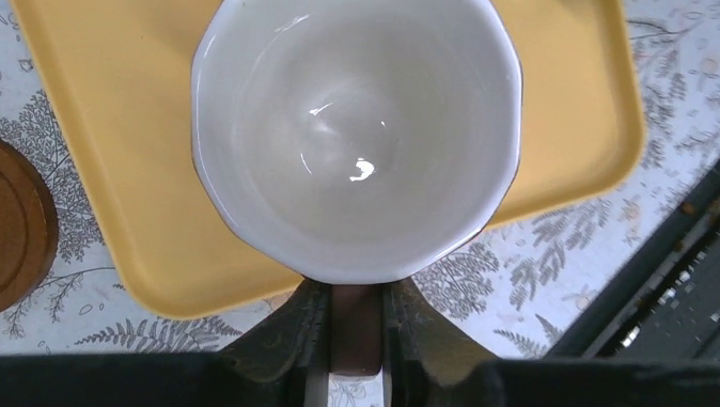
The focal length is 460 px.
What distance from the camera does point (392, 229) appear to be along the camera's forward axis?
118 millimetres

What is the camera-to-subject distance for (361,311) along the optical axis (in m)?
0.12

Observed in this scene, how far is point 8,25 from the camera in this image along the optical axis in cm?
24.8

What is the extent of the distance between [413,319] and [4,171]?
256 mm

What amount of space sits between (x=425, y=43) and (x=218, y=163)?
0.198 feet

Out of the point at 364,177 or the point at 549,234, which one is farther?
the point at 549,234

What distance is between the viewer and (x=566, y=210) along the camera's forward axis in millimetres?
276

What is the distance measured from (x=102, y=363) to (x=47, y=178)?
0.900 ft

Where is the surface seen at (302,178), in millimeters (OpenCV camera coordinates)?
(-15, -7, 124)

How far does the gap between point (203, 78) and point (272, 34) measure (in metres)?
0.02

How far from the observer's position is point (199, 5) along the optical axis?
24.9 centimetres

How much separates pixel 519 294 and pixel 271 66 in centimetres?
22.3

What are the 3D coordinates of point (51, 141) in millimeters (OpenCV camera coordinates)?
(-170, -34, 256)

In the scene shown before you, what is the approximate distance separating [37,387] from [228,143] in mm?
82

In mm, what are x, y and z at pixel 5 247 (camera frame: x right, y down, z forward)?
(-194, 24, 253)

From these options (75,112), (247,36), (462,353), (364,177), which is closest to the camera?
(462,353)

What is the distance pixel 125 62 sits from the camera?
0.25 meters

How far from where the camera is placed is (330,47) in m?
0.12

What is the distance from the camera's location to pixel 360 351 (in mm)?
115

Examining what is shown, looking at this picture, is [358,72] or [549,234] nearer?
[358,72]

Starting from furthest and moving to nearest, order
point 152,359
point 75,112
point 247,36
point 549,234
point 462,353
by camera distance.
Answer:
point 549,234
point 75,112
point 247,36
point 462,353
point 152,359

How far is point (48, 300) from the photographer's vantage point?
26.6 centimetres

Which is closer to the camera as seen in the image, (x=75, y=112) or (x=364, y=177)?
(x=364, y=177)
